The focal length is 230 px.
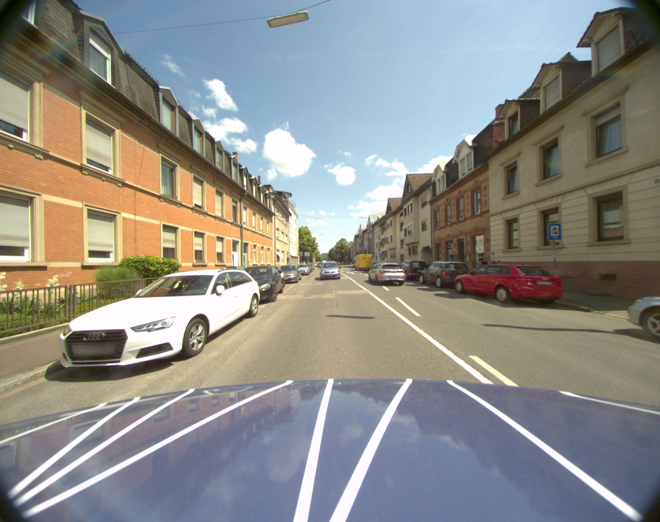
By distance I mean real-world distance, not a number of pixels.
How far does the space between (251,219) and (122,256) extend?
13.8 m

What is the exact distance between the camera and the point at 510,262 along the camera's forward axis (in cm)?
1369

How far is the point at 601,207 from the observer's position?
9.24 m

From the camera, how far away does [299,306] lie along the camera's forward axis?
8890mm

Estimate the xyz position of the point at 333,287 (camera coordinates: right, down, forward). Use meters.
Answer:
(0.11, 1.51, 14.70)

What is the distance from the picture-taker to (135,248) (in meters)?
9.71

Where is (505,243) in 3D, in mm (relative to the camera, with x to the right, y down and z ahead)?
(10565, -1203, 14030)

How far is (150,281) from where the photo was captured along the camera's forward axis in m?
8.74

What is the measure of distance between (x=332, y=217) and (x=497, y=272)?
97.5 ft

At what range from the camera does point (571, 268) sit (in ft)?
33.1

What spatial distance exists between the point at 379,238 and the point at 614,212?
46.8 m

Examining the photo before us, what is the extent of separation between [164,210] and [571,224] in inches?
735

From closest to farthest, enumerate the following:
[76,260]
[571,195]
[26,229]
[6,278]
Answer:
[6,278], [26,229], [76,260], [571,195]

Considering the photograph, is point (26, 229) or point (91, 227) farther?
point (91, 227)

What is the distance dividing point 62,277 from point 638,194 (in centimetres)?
1886

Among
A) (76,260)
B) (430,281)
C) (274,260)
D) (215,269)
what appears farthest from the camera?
(274,260)

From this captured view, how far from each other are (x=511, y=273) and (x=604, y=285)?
13.5 feet

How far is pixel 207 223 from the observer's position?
1483 cm

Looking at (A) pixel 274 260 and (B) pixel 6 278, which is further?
(A) pixel 274 260

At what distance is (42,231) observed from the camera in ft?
21.9

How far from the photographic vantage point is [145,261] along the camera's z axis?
886cm

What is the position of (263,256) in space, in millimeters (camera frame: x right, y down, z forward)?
(-7601, -759, 26150)
